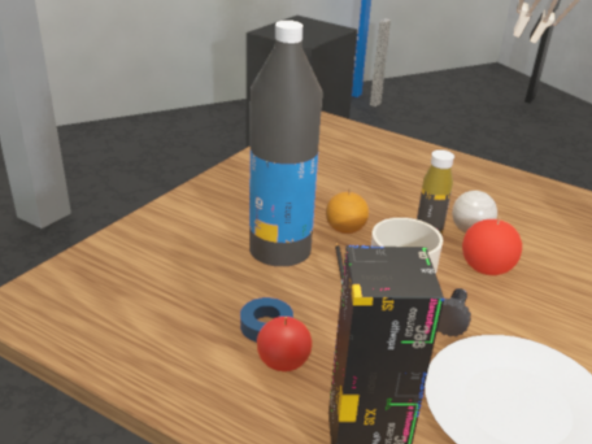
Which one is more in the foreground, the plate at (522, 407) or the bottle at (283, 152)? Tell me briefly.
Going with the plate.
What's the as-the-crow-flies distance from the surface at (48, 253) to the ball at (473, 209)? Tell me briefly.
Best guess: 186.5 cm.
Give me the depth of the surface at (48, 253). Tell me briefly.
241.3 cm.
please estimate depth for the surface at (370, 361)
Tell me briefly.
That's 53.8 cm.
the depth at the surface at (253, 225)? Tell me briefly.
88.2 cm, roughly.
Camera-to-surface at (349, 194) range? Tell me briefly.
The depth is 95.1 cm.
